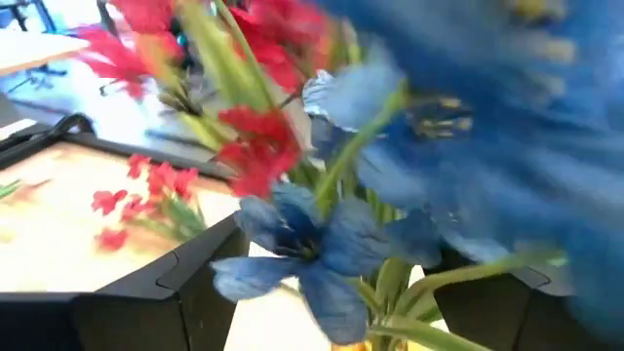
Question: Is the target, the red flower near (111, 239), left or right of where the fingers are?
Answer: Going by the photo, left.

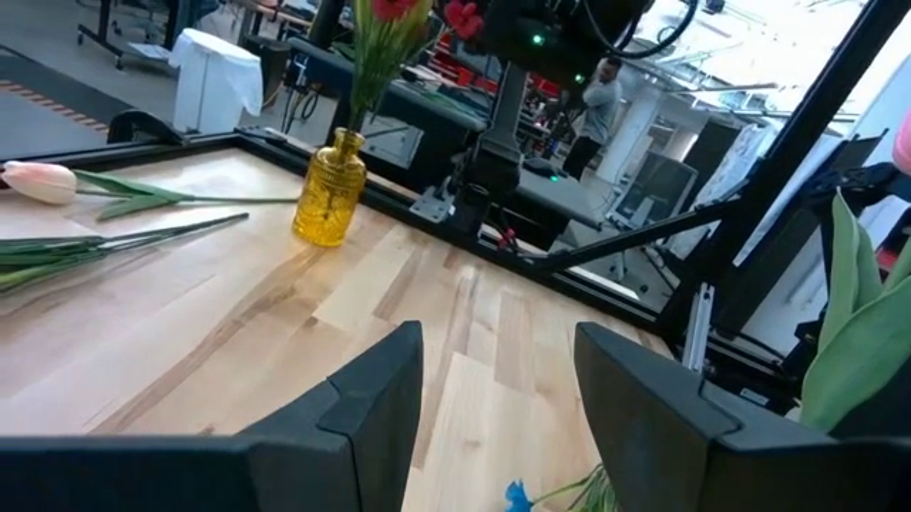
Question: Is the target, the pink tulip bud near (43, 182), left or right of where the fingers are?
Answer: Going by the photo, left.

